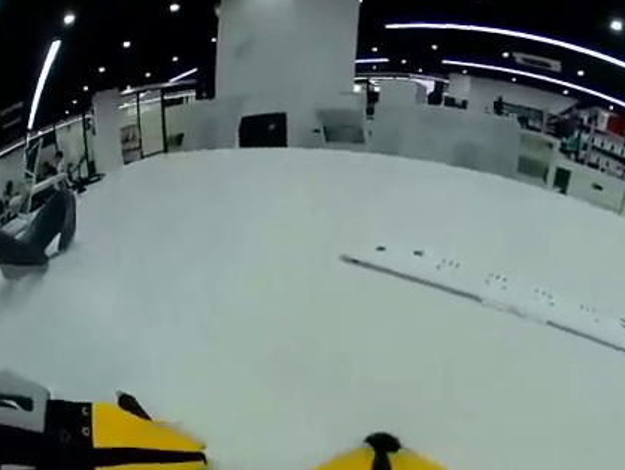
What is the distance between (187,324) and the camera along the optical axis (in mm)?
194

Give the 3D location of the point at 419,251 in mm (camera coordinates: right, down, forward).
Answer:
(96, 13, 272)

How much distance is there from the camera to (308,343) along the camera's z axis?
0.558 ft

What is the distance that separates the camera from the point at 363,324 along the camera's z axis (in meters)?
0.182

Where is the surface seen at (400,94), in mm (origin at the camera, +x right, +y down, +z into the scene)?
(563, -1029, 2035)

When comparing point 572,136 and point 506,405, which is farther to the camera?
point 572,136

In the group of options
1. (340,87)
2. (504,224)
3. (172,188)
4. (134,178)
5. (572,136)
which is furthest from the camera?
(572,136)

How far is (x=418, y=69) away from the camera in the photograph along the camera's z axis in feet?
16.501

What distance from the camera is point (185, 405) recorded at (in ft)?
0.435

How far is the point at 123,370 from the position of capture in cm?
15.5

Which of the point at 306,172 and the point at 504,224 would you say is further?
the point at 306,172

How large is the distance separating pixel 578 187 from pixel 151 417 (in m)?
2.138

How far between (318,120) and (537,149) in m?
1.594

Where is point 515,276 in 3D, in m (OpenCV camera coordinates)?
(0.169, 0.029, 0.224)

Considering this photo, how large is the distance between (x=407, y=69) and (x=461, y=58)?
3.296 feet

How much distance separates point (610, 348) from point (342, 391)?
0.625 ft

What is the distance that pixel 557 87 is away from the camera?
3.817 meters

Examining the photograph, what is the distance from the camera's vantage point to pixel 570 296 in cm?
19.2

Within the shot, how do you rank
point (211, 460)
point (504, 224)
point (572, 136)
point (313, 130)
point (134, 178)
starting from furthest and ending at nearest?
point (572, 136), point (313, 130), point (134, 178), point (504, 224), point (211, 460)

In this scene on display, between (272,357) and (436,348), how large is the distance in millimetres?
93

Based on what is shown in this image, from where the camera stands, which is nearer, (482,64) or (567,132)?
(567,132)

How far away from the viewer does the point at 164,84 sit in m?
5.383

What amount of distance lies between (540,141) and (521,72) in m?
4.220
